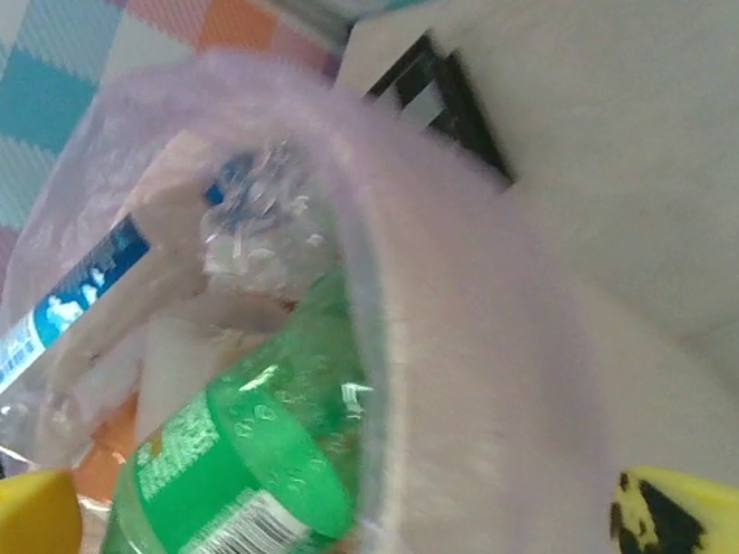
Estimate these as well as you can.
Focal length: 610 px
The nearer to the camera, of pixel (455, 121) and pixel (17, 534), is pixel (17, 534).
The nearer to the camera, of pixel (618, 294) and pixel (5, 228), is pixel (618, 294).
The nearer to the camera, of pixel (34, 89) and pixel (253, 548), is pixel (253, 548).
